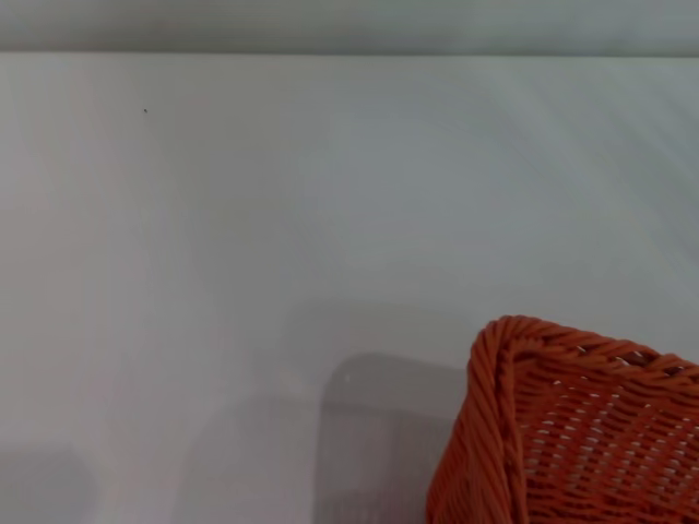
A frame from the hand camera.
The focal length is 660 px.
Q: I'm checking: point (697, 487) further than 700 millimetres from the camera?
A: no
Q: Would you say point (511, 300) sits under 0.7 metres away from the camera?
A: yes
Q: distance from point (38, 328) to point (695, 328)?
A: The vector from point (38, 328) to point (695, 328) has a length of 37.6 centimetres.
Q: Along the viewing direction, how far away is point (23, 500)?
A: In camera coordinates, point (23, 500) has a depth of 27.2 centimetres.
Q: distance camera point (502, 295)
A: The distance between the lens and point (502, 295) is 38.3 centimetres.
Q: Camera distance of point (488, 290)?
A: The estimated depth of point (488, 290) from the camera is 38.3 centimetres.
